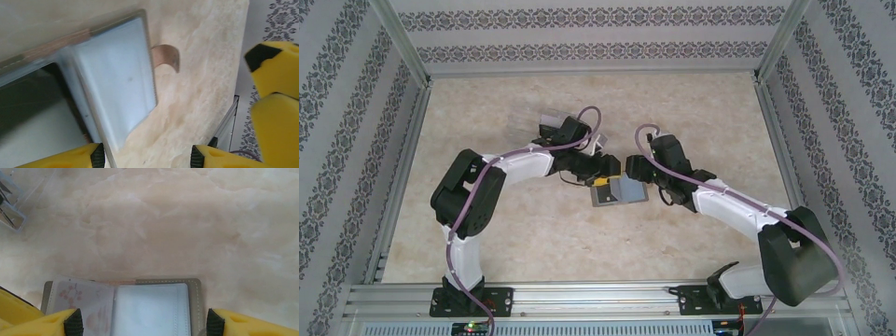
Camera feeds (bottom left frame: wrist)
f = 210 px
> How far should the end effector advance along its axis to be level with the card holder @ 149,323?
2.4 inches.
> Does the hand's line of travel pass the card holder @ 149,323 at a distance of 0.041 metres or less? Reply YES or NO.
NO.
